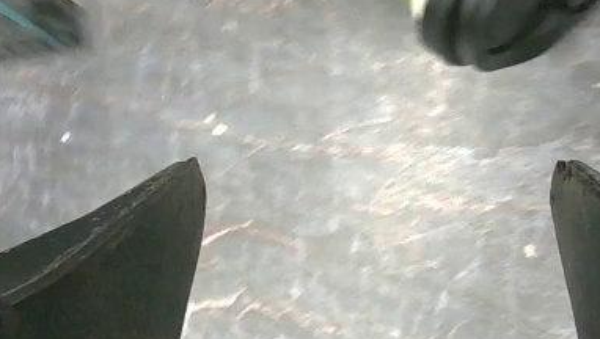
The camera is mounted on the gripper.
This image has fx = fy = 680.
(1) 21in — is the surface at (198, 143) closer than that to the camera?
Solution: yes
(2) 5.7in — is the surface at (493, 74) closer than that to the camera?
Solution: no
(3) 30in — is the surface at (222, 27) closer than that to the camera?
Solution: yes
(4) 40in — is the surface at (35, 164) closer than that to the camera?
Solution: yes
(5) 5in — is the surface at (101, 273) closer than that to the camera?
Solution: yes
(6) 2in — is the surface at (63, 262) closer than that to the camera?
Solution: no
